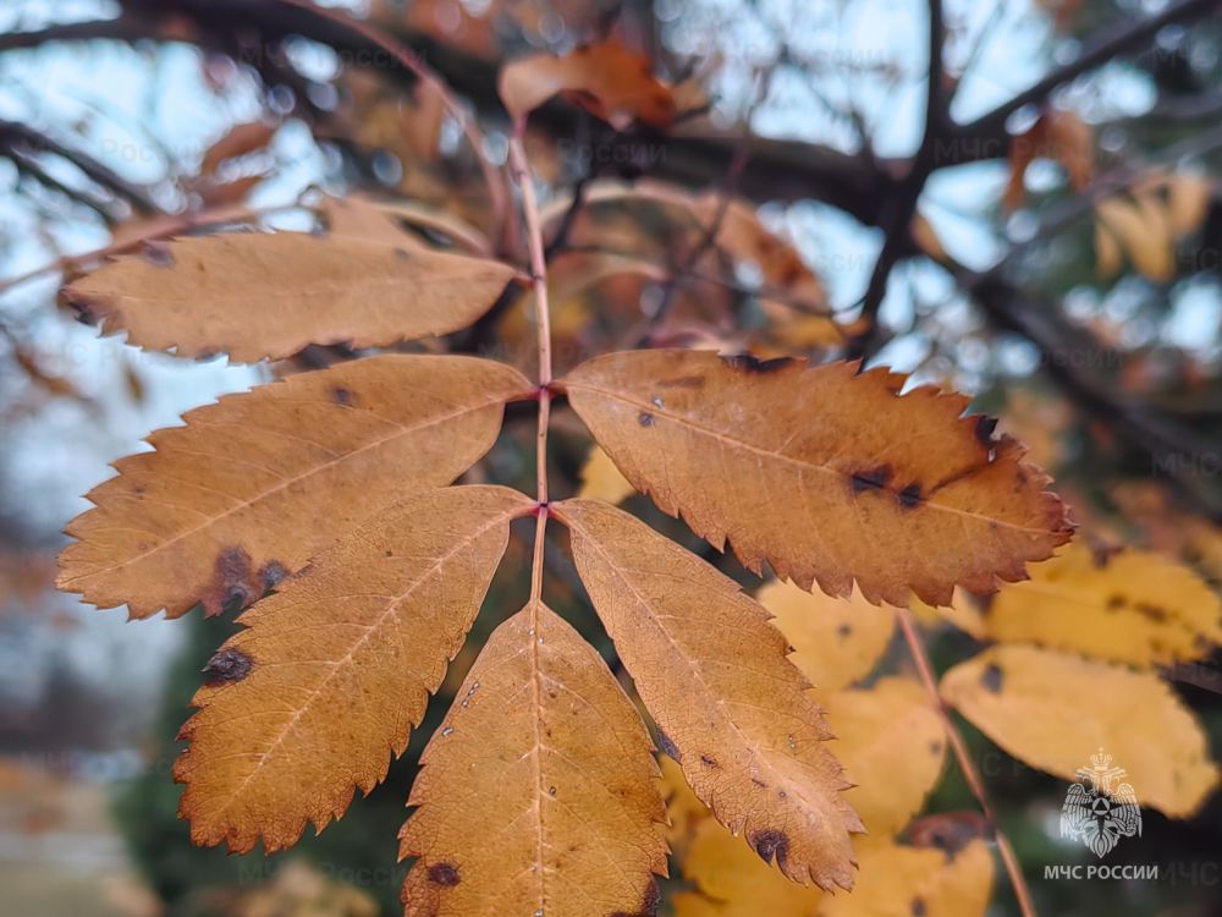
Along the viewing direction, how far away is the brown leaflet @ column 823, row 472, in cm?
About 10.9 centimetres
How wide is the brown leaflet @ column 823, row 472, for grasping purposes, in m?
About 0.021 metres
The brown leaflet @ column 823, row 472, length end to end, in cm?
About 5.0 centimetres
